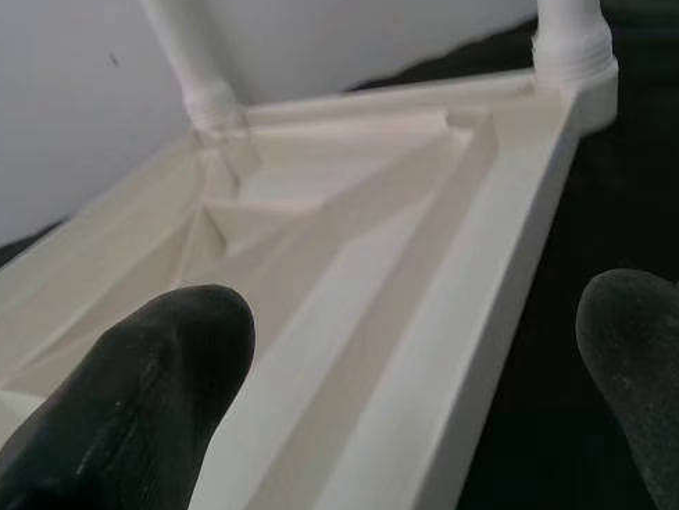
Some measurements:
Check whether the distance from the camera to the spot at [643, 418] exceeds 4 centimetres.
Yep
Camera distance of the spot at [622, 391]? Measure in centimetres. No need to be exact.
The depth is 9 centimetres.
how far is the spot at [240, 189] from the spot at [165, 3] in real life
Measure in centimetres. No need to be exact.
Best guess: 18 centimetres.
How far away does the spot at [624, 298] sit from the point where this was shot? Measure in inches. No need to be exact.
3 inches from the camera.
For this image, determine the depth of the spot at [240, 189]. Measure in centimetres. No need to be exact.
Somewhere near 41 centimetres.
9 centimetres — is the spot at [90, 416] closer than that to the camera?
Yep
